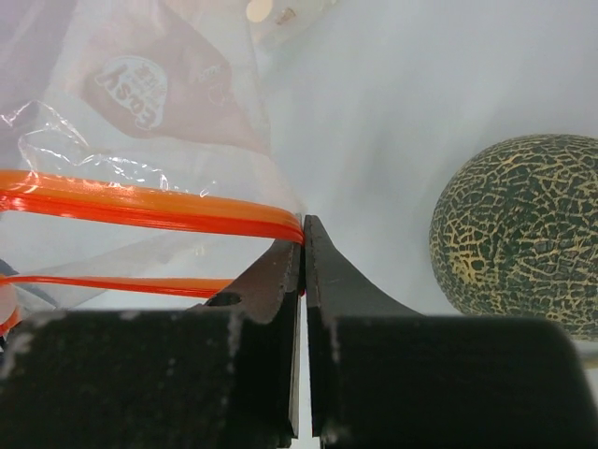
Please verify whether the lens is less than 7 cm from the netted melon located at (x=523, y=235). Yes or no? no
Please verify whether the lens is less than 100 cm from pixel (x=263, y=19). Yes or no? yes
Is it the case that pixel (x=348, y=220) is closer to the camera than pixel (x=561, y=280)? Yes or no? no
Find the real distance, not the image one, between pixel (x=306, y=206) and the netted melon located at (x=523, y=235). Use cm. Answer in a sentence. As the crow flies, pixel (x=306, y=206) to the netted melon located at (x=523, y=235) is 22.2 cm.
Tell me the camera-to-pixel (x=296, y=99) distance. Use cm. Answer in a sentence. Pixel (x=296, y=99) has a depth from the camera of 39.3 cm.
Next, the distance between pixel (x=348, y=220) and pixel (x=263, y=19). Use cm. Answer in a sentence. As the crow flies, pixel (x=348, y=220) to pixel (x=263, y=19) is 26.1 cm.
